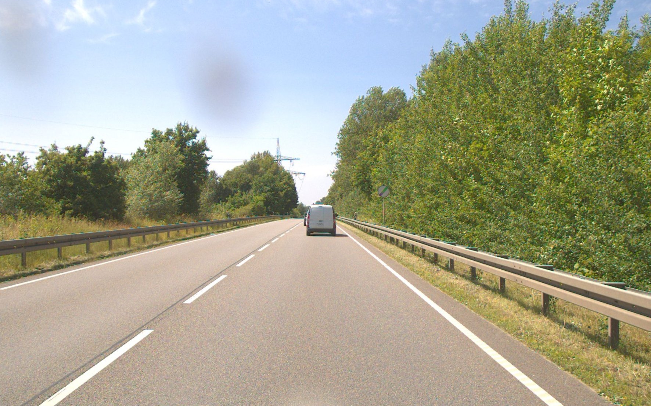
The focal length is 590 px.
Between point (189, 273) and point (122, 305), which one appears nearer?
point (122, 305)

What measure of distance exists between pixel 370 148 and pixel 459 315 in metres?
65.2

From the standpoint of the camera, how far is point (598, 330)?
687 cm

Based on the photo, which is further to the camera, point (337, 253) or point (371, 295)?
point (337, 253)

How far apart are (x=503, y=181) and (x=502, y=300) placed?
320 inches

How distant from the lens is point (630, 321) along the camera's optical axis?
224 inches

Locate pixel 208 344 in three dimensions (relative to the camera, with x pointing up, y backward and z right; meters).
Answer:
(-1.52, -6.67, -1.31)

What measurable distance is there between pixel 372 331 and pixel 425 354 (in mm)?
1282

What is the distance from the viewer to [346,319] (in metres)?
8.30

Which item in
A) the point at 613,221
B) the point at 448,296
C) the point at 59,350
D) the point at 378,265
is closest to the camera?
the point at 59,350

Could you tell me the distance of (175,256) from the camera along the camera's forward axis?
18405mm

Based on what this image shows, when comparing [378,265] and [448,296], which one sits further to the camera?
[378,265]

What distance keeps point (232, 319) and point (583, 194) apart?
7944mm

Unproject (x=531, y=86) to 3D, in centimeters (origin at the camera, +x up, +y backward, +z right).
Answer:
(360, -1911, 664)

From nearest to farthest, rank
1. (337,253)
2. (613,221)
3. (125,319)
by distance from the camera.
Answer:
(125,319), (613,221), (337,253)

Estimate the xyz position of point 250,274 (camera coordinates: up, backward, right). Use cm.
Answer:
(-157, -1367, -172)

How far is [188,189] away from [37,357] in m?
48.2

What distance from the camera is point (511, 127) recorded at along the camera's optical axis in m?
18.9

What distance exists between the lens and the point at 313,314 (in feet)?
28.0

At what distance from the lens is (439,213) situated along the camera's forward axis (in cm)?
2372

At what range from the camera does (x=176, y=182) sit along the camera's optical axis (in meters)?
45.9

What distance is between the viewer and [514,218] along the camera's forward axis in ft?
49.7

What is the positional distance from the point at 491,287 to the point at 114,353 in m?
7.27
